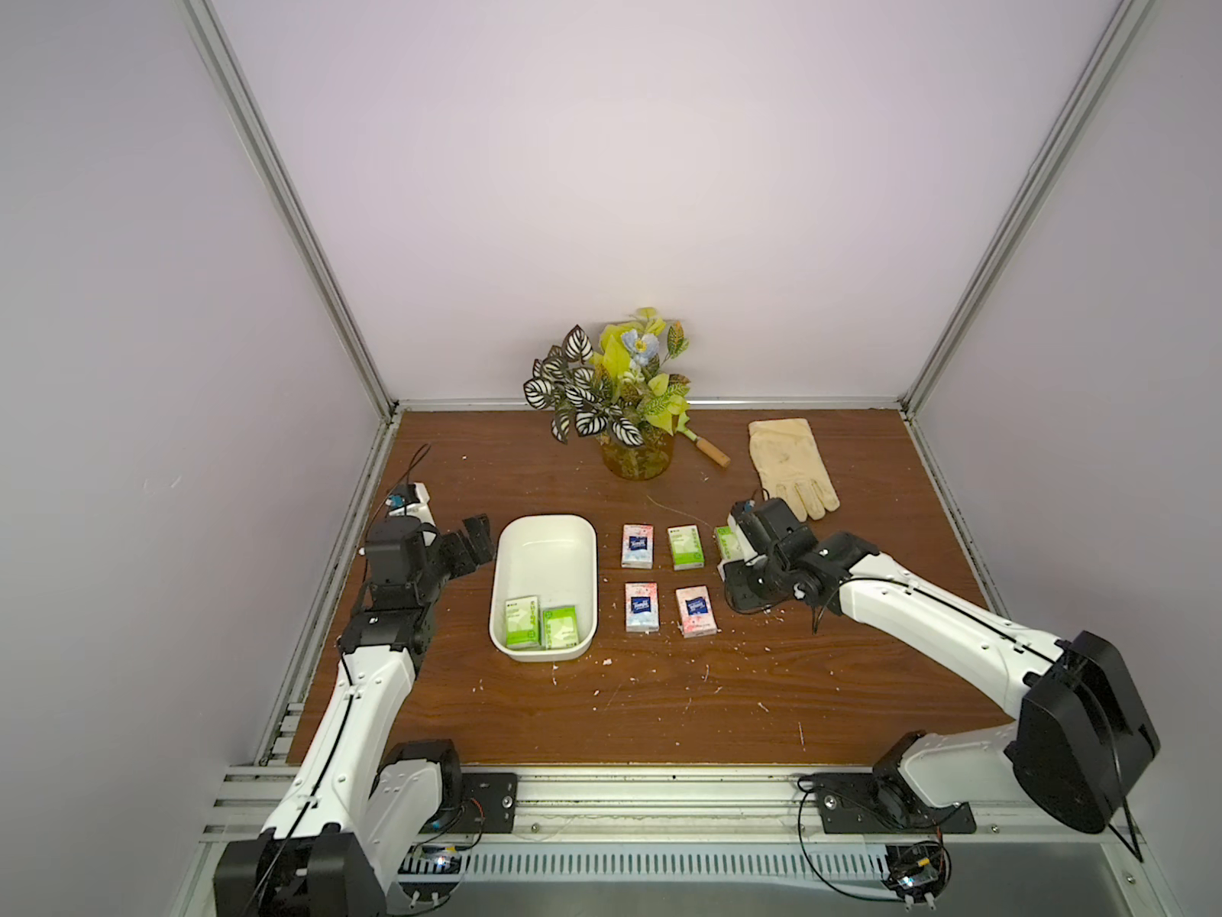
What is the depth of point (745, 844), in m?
0.721
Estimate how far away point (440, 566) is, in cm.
71.4
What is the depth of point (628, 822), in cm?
73.9
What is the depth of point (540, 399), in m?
0.933
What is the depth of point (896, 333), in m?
1.132
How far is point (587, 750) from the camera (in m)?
0.798
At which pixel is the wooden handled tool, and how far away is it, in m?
(713, 454), 1.129 m
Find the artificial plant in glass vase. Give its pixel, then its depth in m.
(620, 389), 0.945 m
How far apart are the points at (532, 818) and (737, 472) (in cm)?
68.9
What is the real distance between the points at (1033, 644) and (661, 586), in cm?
56.1
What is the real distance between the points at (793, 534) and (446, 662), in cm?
57.8
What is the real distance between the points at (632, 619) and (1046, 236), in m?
0.923
